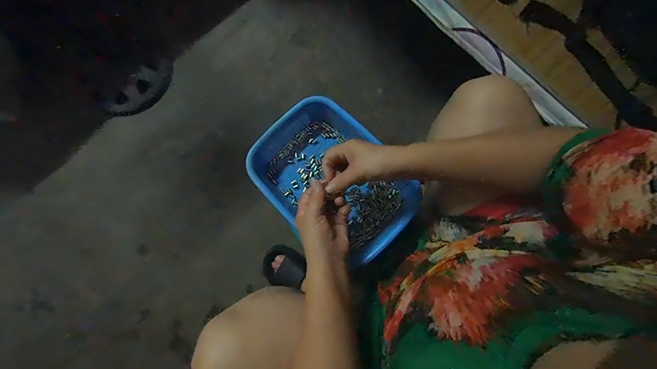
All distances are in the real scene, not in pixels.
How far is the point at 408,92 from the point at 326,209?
0.52 meters

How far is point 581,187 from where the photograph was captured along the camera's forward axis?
0.29 metres

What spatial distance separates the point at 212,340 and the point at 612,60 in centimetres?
72.5

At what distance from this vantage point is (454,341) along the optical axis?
289 mm

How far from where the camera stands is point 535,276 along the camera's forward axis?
0.26 meters

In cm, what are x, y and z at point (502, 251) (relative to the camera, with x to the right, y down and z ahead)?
(24.7, 9.6, 39.7)

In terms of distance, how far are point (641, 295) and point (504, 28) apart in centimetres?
48.3

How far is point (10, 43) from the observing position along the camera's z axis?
2.294 feet

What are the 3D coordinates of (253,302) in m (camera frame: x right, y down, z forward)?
(-0.110, 0.174, 0.412)

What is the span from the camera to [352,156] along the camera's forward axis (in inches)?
15.75

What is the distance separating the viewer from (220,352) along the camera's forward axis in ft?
1.16

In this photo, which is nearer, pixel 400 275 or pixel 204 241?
pixel 400 275

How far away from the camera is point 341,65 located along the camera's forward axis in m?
0.88

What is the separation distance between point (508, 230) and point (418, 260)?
15.1cm

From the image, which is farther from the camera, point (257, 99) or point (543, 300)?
point (257, 99)

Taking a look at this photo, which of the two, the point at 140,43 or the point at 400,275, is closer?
the point at 400,275

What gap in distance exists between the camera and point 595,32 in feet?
1.40

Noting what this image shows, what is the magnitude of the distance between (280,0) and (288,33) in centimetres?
9.0

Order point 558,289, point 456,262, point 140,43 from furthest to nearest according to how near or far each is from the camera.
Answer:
point 140,43, point 456,262, point 558,289

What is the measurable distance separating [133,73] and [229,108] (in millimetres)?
303

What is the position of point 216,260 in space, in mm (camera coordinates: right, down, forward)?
(-329, 223, 821)

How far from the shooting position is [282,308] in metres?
0.40

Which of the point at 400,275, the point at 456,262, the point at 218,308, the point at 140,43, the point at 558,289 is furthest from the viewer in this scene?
the point at 140,43
